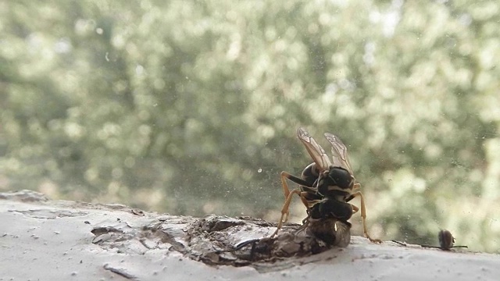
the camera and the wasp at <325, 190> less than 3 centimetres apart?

nope

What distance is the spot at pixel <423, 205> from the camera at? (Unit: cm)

8.7

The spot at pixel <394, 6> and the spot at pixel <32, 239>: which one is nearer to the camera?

spot at pixel <32, 239>

